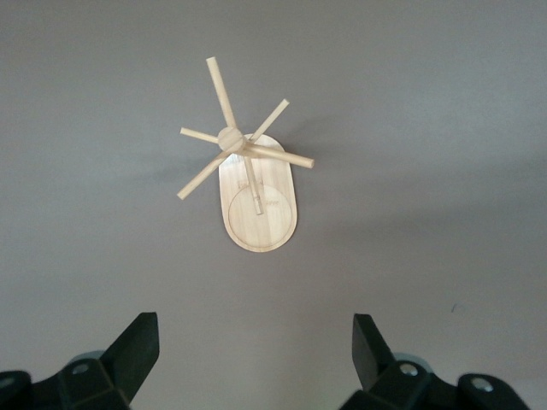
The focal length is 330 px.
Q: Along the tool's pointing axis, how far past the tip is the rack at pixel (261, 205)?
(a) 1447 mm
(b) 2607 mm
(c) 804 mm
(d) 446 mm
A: d
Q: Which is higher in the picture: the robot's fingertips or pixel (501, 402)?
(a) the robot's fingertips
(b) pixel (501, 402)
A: a
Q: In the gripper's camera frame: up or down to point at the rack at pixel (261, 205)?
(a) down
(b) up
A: b
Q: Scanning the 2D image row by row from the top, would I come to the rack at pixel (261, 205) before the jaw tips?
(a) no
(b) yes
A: b
